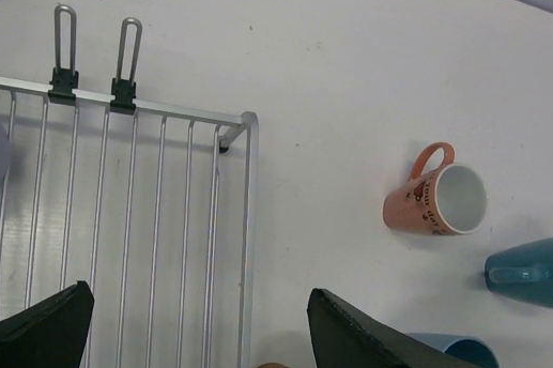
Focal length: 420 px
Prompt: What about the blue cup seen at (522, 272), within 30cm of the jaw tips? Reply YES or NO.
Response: NO

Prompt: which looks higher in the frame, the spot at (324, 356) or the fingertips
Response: the fingertips

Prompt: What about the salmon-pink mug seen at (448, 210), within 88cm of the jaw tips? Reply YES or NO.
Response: YES

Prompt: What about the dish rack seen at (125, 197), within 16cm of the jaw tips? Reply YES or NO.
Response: NO

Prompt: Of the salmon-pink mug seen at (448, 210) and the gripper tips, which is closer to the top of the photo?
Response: the salmon-pink mug seen at (448, 210)

